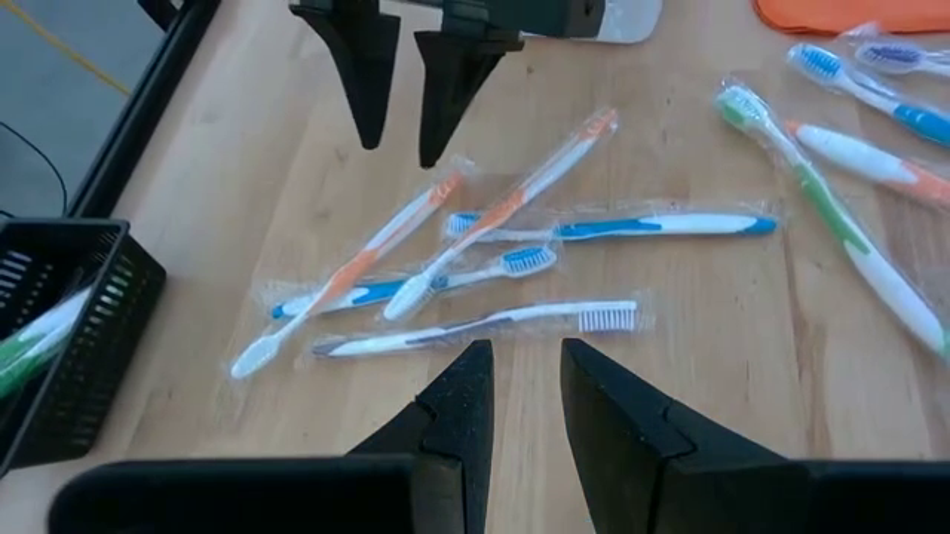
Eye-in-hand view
If someone wants the gripper to touch the green-handled toothbrush at x=747, y=113, which way, right or left, should they move it in the camera's view?
right

Suppose a hand presses on the camera-view right side of the white toothbrush at x=609, y=316 and shoves it sideways; will the white toothbrush at x=609, y=316 go away from the gripper or toward the gripper?
toward the gripper

